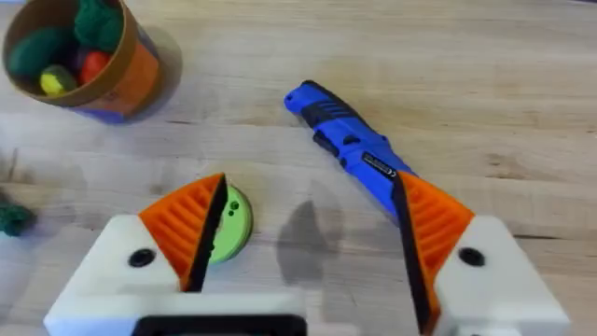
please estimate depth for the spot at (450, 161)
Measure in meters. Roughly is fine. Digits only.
0.37
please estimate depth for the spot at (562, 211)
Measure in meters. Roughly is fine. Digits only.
0.34
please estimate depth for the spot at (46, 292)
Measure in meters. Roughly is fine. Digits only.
0.39
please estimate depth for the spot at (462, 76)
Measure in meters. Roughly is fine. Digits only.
0.39
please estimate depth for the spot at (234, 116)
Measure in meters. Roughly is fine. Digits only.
0.41
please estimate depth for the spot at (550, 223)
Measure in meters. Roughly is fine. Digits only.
0.34
